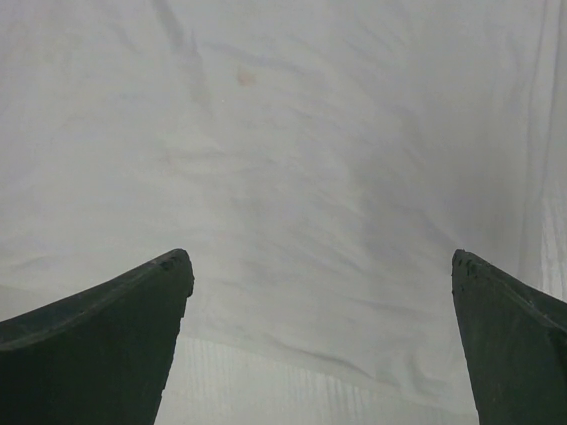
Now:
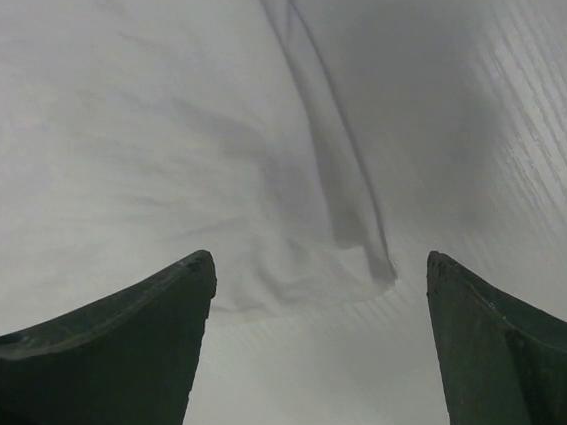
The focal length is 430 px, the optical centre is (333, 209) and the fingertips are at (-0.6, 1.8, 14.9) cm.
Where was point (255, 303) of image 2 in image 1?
[394, 381]
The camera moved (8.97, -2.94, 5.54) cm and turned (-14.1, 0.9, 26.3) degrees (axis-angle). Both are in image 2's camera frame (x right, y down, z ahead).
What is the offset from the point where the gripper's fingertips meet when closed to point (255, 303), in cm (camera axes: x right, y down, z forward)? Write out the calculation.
In image 1: (394, 381)
Lens distortion: small
With the camera's turn undone = (394, 381) rotated by (14.1, -0.9, -26.3) degrees = (427, 230)
Disparity in x = 427 - 255 = 172 px
Pixels from centre = 427 - 333 = 94 px
Depth = (focal length * move right - pixels from centre * move ahead) / disparity = (430 * 8.97 - 94 * 5.54) / 172 = (3857.1 - 520.76) / 172 = 3336.34 / 172 = 19.4 cm
Right of the camera = (x - centre x) * depth / focal length = (255 - 333) * 19.4 / 430 = -3.5 cm
Down from the camera = (y - centre y) * depth / focal length = (303 - 209) * 19.4 / 430 = 4.2 cm
Offset = (right, down, depth) - fingertips = (-3.5, 4.2, 19.4) - (-0.6, 1.8, 14.9) = (-2.9, 2.4, 4.5) cm
If I closed now, would that point be between the fingertips? no
